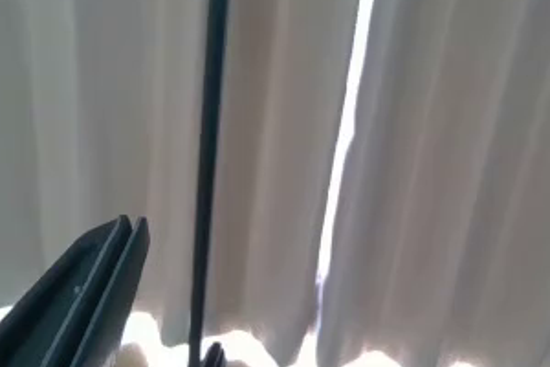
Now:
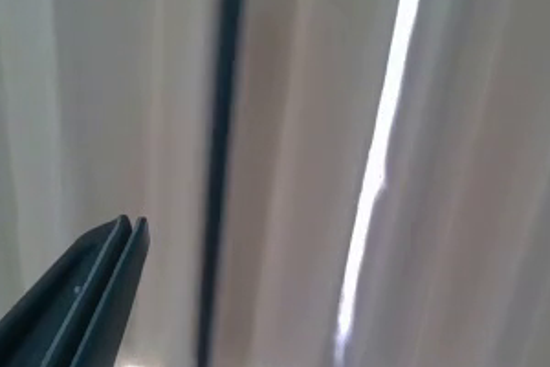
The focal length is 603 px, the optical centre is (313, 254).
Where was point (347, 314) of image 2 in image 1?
[325, 267]
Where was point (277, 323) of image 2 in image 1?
[268, 269]
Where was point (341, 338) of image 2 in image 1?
[321, 288]
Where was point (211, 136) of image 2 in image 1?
[209, 89]
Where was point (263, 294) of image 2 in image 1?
[255, 243]
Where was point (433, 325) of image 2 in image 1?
[403, 270]
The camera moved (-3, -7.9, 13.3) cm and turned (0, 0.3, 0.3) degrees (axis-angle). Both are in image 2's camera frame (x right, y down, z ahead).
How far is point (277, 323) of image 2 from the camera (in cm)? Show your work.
In image 1: (268, 269)
Lens distortion: small
With the camera's turn undone = (268, 269) rotated by (0, -0.3, -0.3) degrees = (265, 269)
Parallax in y = 269 - 323 = -54 px
Pixels from centre = 269 - 254 = 15 px
Depth = (focal length · move down - pixels from centre · move ahead) / parallax = (603 · (-7.9) - 15 · 13.3) / (-54) = (-4763.7 - 199.5) / (-54) = -4963.2 / (-54) = 91.9 cm
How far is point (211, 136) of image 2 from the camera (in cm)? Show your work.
In image 1: (209, 89)
Lens distortion: small
With the camera's turn undone = (209, 89) rotated by (0, -0.3, -0.3) degrees = (205, 89)
Parallax in y = 89 - 136 = -47 px
Pixels from centre = 89 - 254 = -165 px
Depth = (focal length · move down - pixels from centre · move ahead) / parallax = (603 · (-7.9) - (-165) · 13.3) / (-47) = (-4763.7 - (-2194.5)) / (-47) = -2569.2 / (-47) = 54.7 cm
